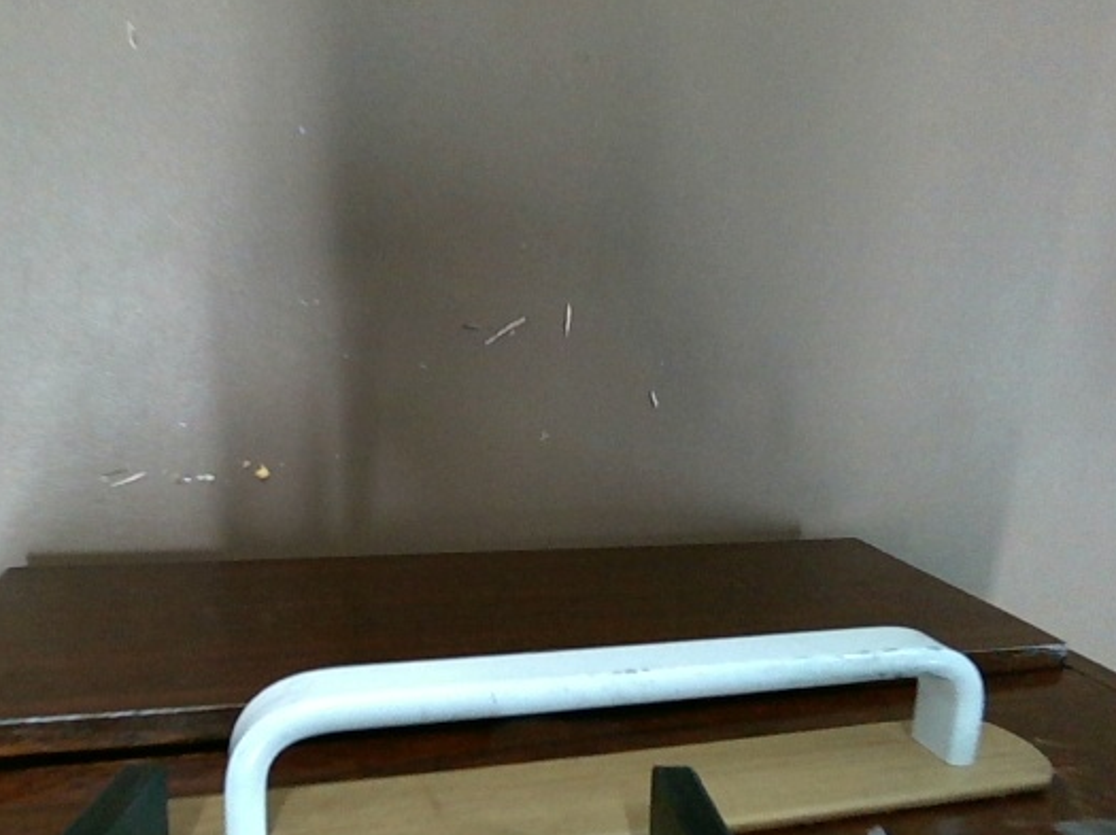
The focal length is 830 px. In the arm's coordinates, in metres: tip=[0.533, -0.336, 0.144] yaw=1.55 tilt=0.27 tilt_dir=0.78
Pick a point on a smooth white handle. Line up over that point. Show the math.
Smooth white handle: pixel (343, 700)
Spot straight below the gripper: (376, 640)
Gap right in the image ~ -0.011 m
Gap up in the image ~ 0.023 m (measured parallel to the ground, though from here the point appears below the landing spot)
Image right, in the arm's axes = (cos(yaw), sin(yaw)) = (cos(1.55), sin(1.55)) = (0.021, 1.000)
Image up, in the arm's axes = (-sin(yaw), cos(yaw)) = (-1.000, 0.021)
Move = gap right * image right + gap up * image up = -0.011 * (0.021, 1.000) + 0.023 * (-1.000, 0.021) = (-0.023, -0.011) m
Goal = tip + move = (0.533, -0.336) + (-0.023, -0.011) = (0.510, -0.347) m
Length of the move = sqrt((-0.023)**2 + (-0.011)**2) = 0.025 m
Lined up already (within 0.02 m)? 0.025 >= 0.02, so no
